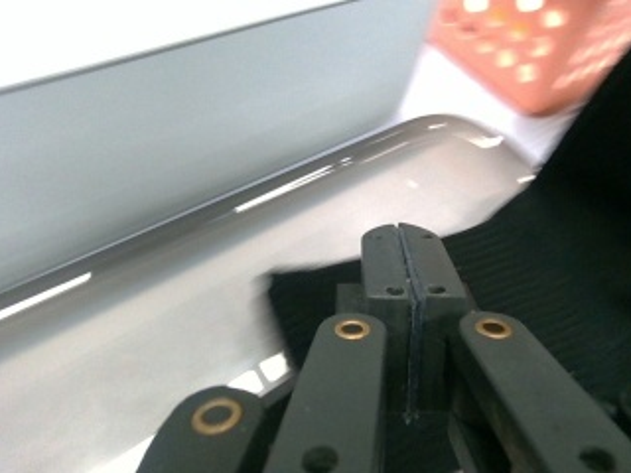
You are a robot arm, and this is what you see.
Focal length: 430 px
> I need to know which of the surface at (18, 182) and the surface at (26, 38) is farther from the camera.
The surface at (26, 38).
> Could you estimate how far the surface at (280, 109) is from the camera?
6.3 inches.
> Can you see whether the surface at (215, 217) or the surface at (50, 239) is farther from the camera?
The surface at (215, 217).
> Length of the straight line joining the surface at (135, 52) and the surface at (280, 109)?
2.2 inches.
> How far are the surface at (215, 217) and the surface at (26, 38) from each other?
3.8 inches.
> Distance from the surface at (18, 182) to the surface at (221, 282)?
2.7 inches.
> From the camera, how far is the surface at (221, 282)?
6.5 inches.
